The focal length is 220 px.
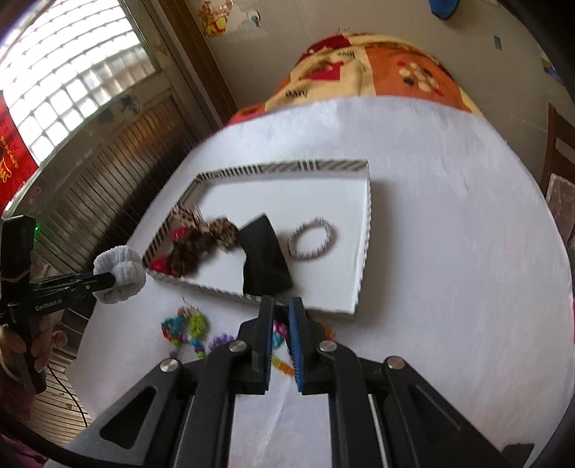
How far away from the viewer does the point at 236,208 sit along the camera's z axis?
1.197 ft

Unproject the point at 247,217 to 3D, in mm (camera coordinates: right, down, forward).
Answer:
(-49, -45, 343)

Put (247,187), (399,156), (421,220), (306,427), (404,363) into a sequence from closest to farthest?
(404,363), (306,427), (421,220), (399,156), (247,187)

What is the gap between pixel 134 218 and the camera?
0.543 meters

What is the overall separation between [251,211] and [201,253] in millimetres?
102

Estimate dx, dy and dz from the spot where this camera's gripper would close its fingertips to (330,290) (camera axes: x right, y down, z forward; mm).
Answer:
(56, 12, 105)

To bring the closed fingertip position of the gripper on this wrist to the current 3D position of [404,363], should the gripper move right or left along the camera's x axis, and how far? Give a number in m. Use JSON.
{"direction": "right", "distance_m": 0.045}

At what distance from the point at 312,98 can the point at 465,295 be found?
1.544 feet

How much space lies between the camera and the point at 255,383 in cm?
6.6

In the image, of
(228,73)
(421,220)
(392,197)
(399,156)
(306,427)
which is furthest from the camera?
(228,73)

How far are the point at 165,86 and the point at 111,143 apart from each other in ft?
0.897

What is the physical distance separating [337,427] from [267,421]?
0.588ft

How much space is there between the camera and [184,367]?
0.068 m

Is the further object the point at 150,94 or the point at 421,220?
the point at 150,94

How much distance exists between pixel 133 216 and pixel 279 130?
0.468m

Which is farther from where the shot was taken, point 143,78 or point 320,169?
point 143,78

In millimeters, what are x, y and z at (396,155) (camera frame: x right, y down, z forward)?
(202, -154, 314)

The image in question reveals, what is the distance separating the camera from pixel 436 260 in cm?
21.0

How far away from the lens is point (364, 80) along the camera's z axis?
36.5cm

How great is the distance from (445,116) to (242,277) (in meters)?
0.475

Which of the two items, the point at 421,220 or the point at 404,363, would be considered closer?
the point at 404,363

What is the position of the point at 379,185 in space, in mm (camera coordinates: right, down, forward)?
(153, -90, 299)

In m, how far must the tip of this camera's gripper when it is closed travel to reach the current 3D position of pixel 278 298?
0.120

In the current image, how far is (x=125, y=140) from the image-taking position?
46.1 centimetres

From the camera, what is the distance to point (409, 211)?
10.16 inches

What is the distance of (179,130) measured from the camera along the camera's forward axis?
626 millimetres

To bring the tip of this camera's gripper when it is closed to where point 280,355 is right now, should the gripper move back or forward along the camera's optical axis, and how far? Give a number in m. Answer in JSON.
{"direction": "forward", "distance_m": 0.080}
